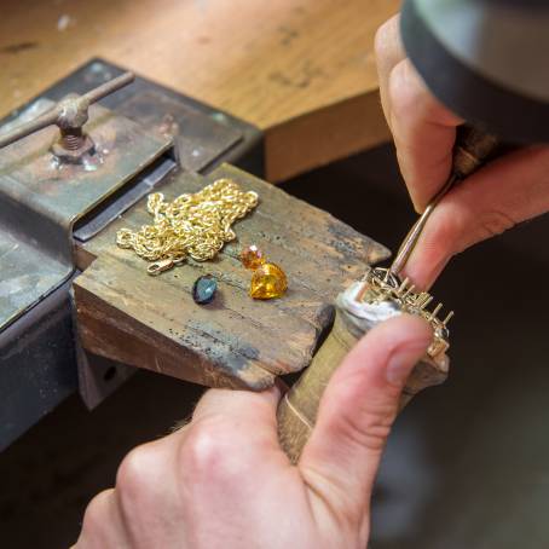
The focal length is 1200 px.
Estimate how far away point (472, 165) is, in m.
0.40
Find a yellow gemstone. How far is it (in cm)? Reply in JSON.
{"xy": [269, 282], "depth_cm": 38.7}
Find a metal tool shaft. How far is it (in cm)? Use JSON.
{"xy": [461, 169], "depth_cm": 40.8}
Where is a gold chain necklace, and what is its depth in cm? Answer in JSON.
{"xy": [189, 225], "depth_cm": 40.8}
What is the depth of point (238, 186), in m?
0.43
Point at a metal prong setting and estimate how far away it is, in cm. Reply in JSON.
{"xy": [406, 304], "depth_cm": 38.6}
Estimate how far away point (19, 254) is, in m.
0.41
